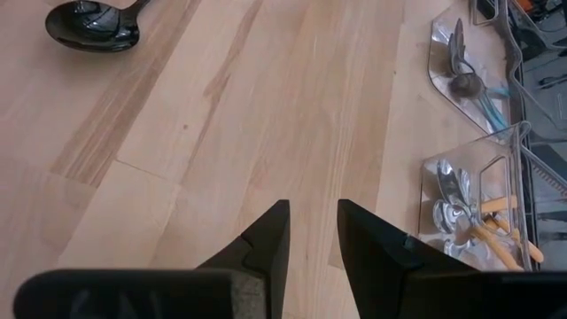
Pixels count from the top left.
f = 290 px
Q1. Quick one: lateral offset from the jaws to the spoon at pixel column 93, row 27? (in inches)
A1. Maybe 5.0 inches to the left.

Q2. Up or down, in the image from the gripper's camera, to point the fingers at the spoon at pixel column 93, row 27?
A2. In the picture, up.

